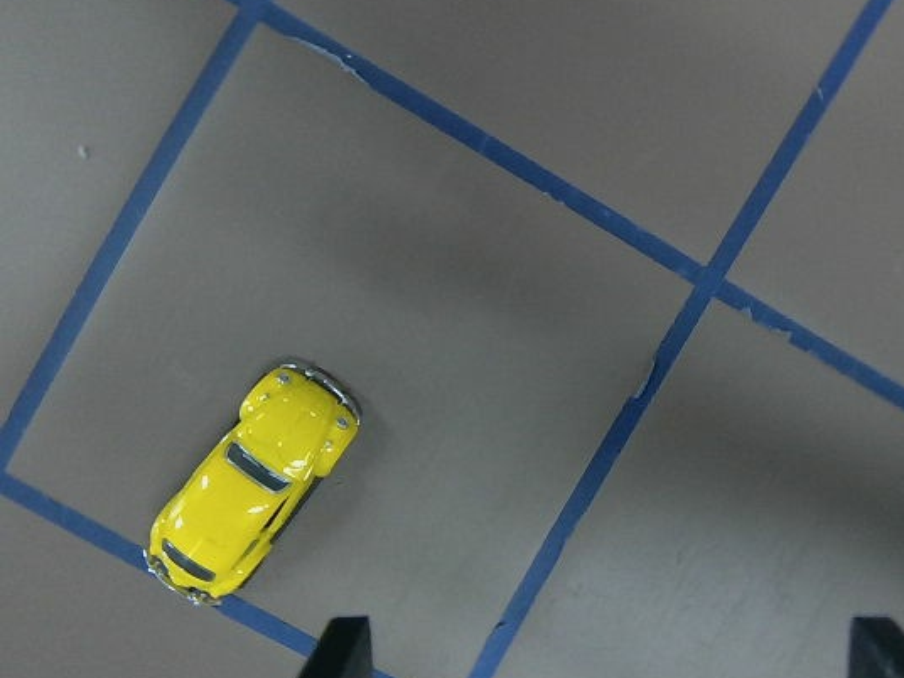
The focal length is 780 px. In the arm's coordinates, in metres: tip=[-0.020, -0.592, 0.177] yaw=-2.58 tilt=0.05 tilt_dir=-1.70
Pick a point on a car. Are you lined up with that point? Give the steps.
Car: pixel (215, 530)
Spot straight below the gripper: (561, 462)
Offset right in the image: about -0.138 m
Offset up in the image: about -0.021 m
Image right, in the arm's axes = (cos(yaw), sin(yaw)) = (cos(-2.58), sin(-2.58)) = (-0.846, -0.533)
Image up, in the arm's axes = (-sin(yaw), cos(yaw)) = (0.533, -0.846)
Move = offset right * image right + offset up * image up = -0.138 * (-0.846, -0.533) + (-0.021) * (0.533, -0.846) = (0.106, 0.091) m
New position = tip + move = (-0.020, -0.592) + (0.106, 0.091) = (0.086, -0.501) m
Length of the move = sqrt(0.106^2 + 0.091^2) = 0.140 m
Lined up (within 0.02 m)? 0.140 >= 0.02, so no
